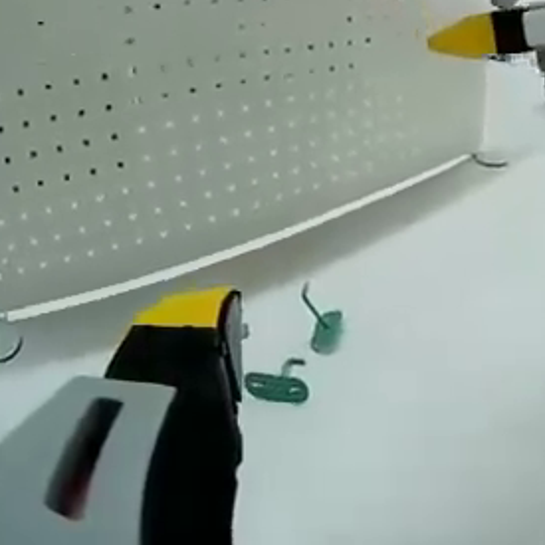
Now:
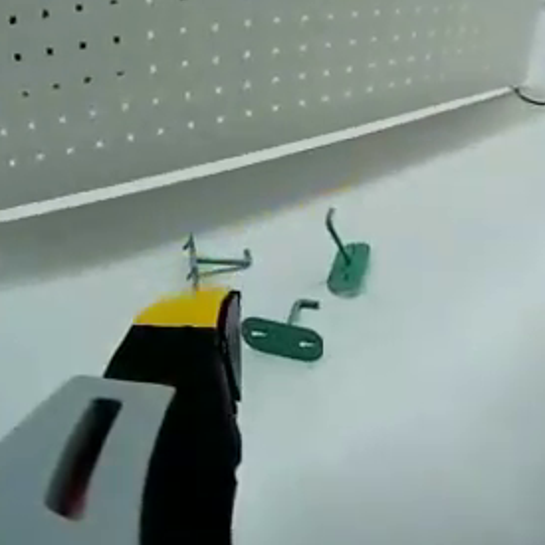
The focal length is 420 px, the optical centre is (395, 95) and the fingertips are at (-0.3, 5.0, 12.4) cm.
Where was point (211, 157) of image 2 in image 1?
[205, 251]
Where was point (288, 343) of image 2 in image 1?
[280, 391]
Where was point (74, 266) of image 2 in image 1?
[99, 350]
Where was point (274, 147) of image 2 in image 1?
[256, 238]
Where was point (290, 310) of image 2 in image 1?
[282, 367]
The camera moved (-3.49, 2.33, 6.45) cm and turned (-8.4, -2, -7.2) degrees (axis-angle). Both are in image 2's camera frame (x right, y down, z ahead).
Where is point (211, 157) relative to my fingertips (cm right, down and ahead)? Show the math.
Match in image 1: (205, 251)
Lens distortion: too large to triangulate
Depth by eye ≈ 32.7 cm
Right of the camera ≈ -15.6 cm
Down from the camera ≈ 5.2 cm
From the fingertips = (right, down, depth) - fingertips = (-15.6, 5.2, 32.7) - (-0.3, 5.0, 12.4) = (-15.3, 0.2, 20.3) cm
Between the fingers? no
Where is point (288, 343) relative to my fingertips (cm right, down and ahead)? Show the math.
Match in image 1: (280, 391)
Lens distortion: too large to triangulate
Depth by eye ≈ 18.5 cm
Right of the camera ≈ -5.6 cm
Down from the camera ≈ 12.9 cm
From the fingertips = (right, down, depth) - fingertips = (-5.6, 12.9, 18.5) - (-0.3, 5.0, 12.4) = (-5.3, 7.9, 6.1) cm
Between the fingers? no
